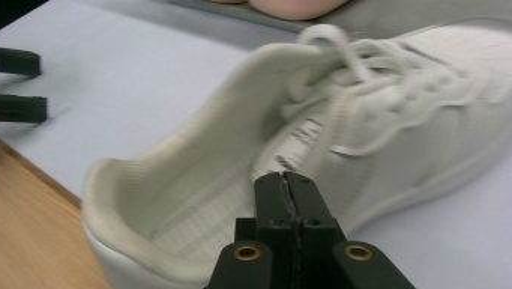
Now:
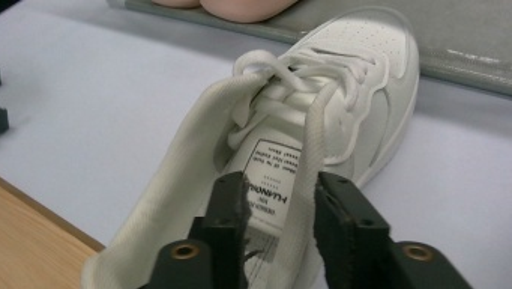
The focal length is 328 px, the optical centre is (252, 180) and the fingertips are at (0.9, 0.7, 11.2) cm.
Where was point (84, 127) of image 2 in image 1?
[124, 120]
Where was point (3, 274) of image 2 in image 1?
[36, 267]
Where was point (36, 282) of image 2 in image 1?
[69, 278]
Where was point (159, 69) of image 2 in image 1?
[202, 65]
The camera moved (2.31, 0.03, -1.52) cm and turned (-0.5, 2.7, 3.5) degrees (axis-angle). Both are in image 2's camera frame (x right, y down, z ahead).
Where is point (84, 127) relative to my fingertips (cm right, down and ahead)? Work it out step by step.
Match in image 1: (124, 120)
Lens distortion: small
Without the rotation = (124, 120) rotated by (0.5, -2.7, -3.5) degrees = (102, 124)
Shift in x = 102 − 84 = 18 px
Pixels from centre = 102 − 252 = -150 px
Depth = (focal length × move right − pixels from centre × move ahead) / shift = (328 × 2.31 − (-150) × (-1.52)) / 18 = (757.68 − 228) / 18 = 529.68 / 18 = 29.4 cm
Right of the camera = (x − centre x) × depth / focal length = (84 − 252) × 29.4 / 328 = -15.1 cm
Down from the camera = (y − centre y) × depth / focal length = (127 − 180) × 29.4 / 328 = -4.8 cm
From the fingertips = (right, down, depth) − fingertips = (-15.1, -4.8, 29.4) − (0.9, 0.7, 11.2) = (-16.0, -5.5, 18.2) cm
Is that point where the fingertips would close? no
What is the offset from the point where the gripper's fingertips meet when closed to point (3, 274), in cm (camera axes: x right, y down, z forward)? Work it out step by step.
Match in image 1: (36, 267)
Lens distortion: small
Without the rotation = (36, 267) rotated by (0.5, -2.7, -3.5) degrees = (20, 281)
Shift in x = 20 − 3 = 17 px
Pixels from centre = 20 − 252 = -232 px
Depth = (focal length × move right − pixels from centre × move ahead) / shift = (328 × 2.31 − (-232) × (-1.52)) / 17 = (757.68 − 352.64) / 17 = 405.04 / 17 = 23.8 cm
Right of the camera ≈ -18.3 cm
Down from the camera ≈ 6.9 cm
From the fingertips = (right, down, depth) − fingertips = (-18.3, 6.9, 23.8) − (0.9, 0.7, 11.2) = (-19.2, 6.2, 12.6) cm
Is that point where the fingertips would close? no
